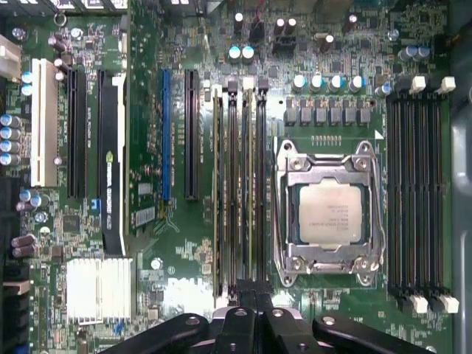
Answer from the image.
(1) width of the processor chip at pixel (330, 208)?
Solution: Roughly 0.043 meters.
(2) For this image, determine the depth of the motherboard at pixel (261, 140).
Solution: Roughly 0.207 meters.
